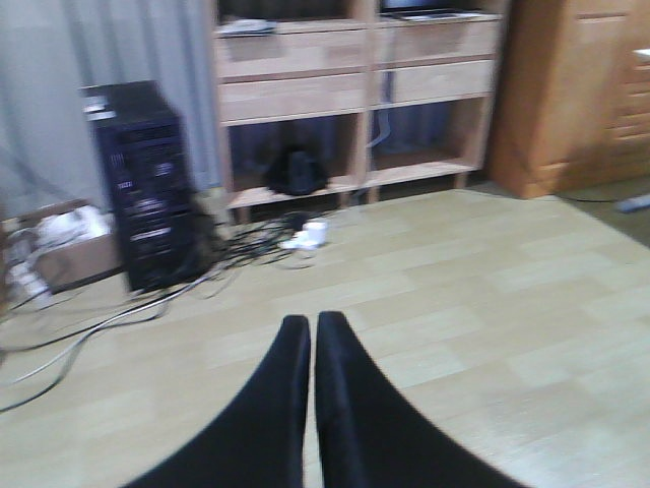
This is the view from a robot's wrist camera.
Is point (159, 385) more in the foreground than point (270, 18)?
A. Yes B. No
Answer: A
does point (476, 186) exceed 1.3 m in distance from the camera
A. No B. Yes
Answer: B
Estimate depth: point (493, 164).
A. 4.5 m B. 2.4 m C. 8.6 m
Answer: B
